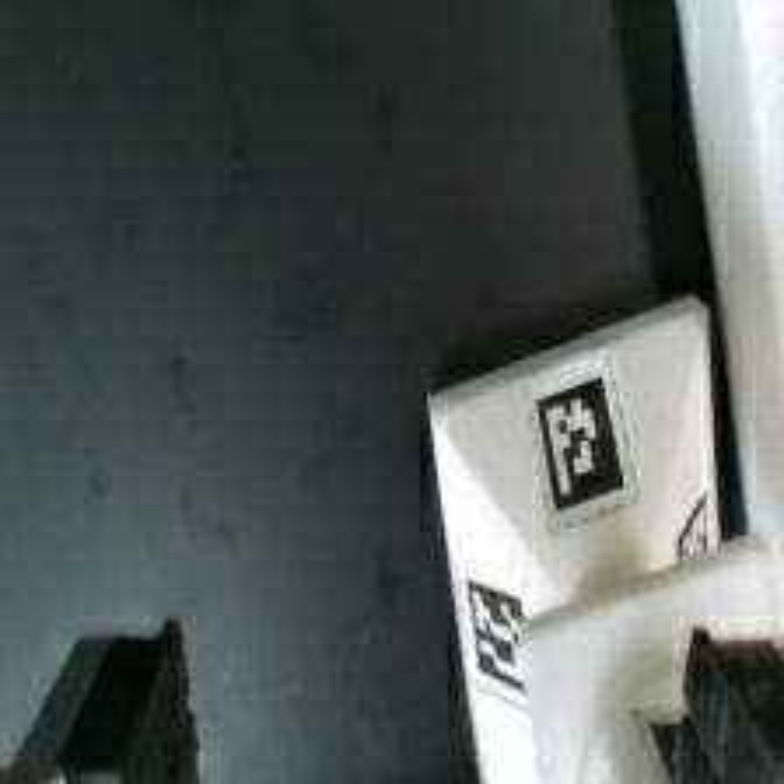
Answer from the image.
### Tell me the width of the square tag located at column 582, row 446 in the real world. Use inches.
1.0 inches

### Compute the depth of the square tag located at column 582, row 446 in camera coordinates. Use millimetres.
168 millimetres

